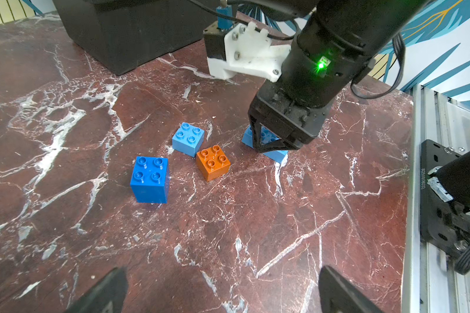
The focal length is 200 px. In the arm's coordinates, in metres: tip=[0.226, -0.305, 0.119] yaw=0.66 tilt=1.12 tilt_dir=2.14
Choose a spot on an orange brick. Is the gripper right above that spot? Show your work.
Orange brick: at (213, 161)
Spot straight below the gripper: (200, 295)
Error right in the image ≈ 0.005 m
Error up in the image ≈ 0.126 m
Image right, in the arm's axes = (cos(yaw), sin(yaw)) = (cos(0.66), sin(0.66)) = (0.790, 0.613)
Image up, in the arm's axes = (-sin(yaw), cos(yaw)) = (-0.613, 0.790)
Move = error right × image right + error up × image up = 0.005 × (0.790, 0.613) + 0.126 × (-0.613, 0.790) = (-0.073, 0.103) m
New position = tip + move = (0.226, -0.305) + (-0.073, 0.103) = (0.153, -0.202) m
Length of the move = √((-0.073)² + 0.103²) = 0.126 m
Lined up (within 0.02 m)? 0.126 ≥ 0.02, so no
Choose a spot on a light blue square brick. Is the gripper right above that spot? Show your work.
Light blue square brick: at (188, 137)
Spot straight below the gripper: (200, 295)
Error right in the image ≈ -0.028 m
Error up in the image ≈ 0.157 m
Image right, in the arm's axes = (cos(yaw), sin(yaw)) = (cos(0.66), sin(0.66)) = (0.790, 0.613)
Image up, in the arm's axes = (-sin(yaw), cos(yaw)) = (-0.613, 0.790)
Move = error right × image right + error up × image up = -0.028 × (0.790, 0.613) + 0.157 × (-0.613, 0.790) = (-0.118, 0.107) m
New position = tip + move = (0.226, -0.305) + (-0.118, 0.107) = (0.108, -0.198) m
Length of the move = √((-0.118)² + 0.107²) = 0.159 m
Lined up (within 0.02 m)? 0.159 ≥ 0.02, so no
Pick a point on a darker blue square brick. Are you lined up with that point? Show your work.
Darker blue square brick: at (150, 180)
Spot straight below the gripper: (200, 295)
Error right in the image ≈ -0.059 m
Error up in the image ≈ 0.086 m
Image right, in the arm's axes = (cos(yaw), sin(yaw)) = (cos(0.66), sin(0.66)) = (0.790, 0.613)
Image up, in the arm's axes = (-sin(yaw), cos(yaw)) = (-0.613, 0.790)
Move = error right × image right + error up × image up = -0.059 × (0.790, 0.613) + 0.086 × (-0.613, 0.790) = (-0.099, 0.032) m
New position = tip + move = (0.226, -0.305) + (-0.099, 0.032) = (0.127, -0.273) m
Length of the move = √((-0.099)² + 0.032²) = 0.104 m
Lined up (within 0.02 m)? 0.104 ≥ 0.02, so no
